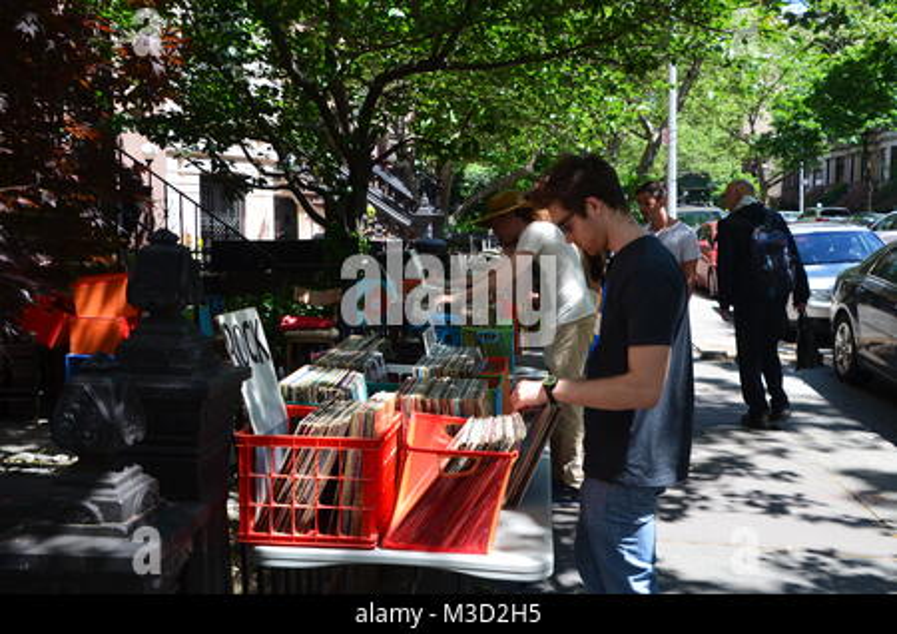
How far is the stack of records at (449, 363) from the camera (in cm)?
388.3
